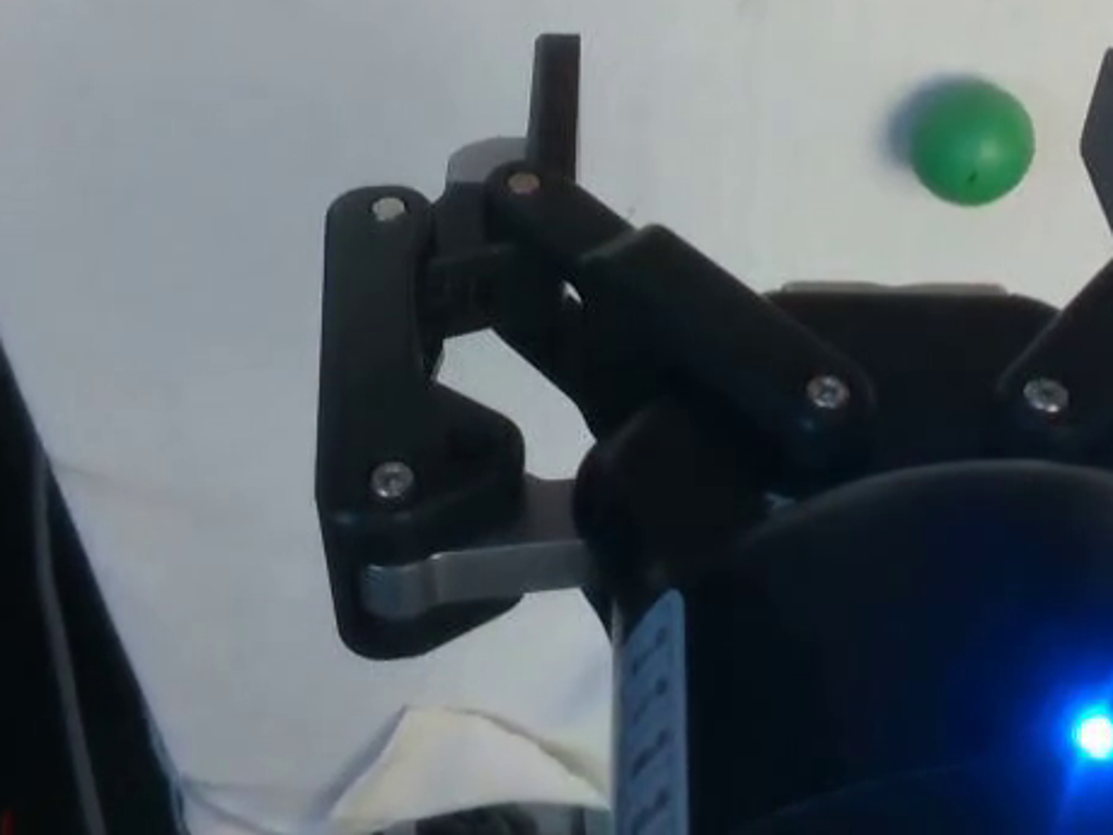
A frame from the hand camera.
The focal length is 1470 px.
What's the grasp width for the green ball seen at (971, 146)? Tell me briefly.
4.2 cm wide.
